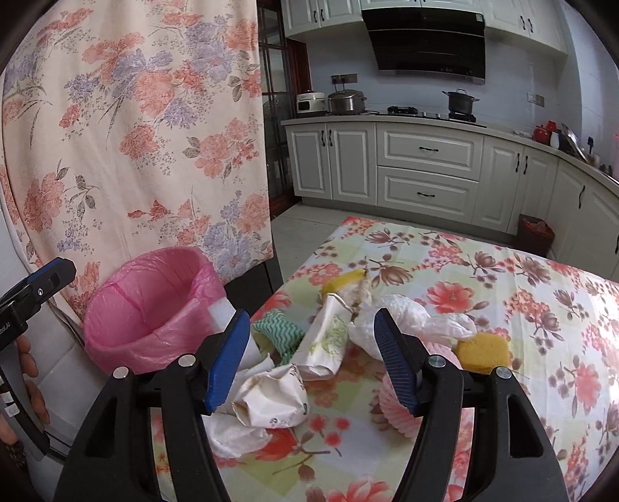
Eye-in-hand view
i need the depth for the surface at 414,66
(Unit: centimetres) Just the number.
134.3
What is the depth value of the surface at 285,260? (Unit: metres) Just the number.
1.501
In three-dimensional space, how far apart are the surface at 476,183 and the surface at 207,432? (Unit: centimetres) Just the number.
172.3
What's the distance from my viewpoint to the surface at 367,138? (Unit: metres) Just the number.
1.515
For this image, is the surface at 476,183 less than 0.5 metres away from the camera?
no
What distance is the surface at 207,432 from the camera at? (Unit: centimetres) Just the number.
15.5
